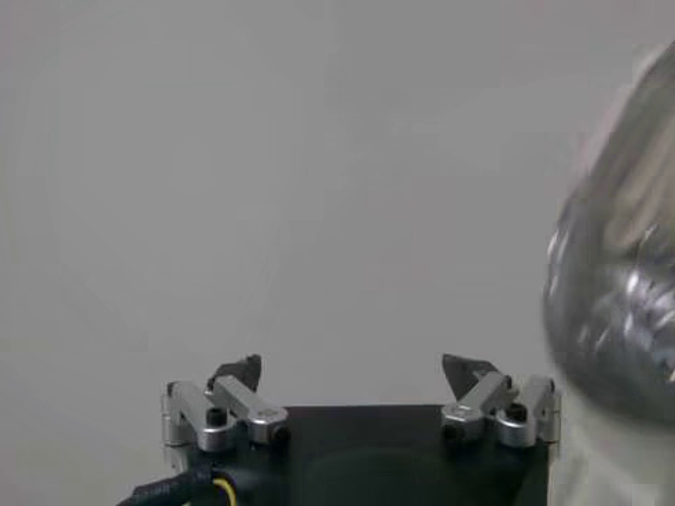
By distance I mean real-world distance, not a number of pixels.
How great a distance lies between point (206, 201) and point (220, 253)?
0.057 meters

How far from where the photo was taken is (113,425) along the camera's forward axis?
493 millimetres

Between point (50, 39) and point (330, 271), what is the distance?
0.397m

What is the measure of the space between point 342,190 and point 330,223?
3.6 cm

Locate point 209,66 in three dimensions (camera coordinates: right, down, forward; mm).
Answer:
(-134, -194, 469)

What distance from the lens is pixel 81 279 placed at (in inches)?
19.28

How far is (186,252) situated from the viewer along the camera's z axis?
18.81 inches

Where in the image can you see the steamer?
(668, 275)

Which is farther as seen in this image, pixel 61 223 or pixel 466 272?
pixel 61 223

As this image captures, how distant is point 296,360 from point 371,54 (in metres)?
0.320

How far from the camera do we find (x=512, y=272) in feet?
1.461

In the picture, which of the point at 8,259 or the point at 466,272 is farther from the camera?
the point at 8,259

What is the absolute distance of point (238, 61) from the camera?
466 mm

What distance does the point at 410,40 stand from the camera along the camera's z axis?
44.8 cm

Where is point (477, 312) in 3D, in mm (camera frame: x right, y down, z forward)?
(138, 59, 449)

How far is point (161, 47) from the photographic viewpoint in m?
0.473

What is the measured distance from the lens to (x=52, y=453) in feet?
1.642
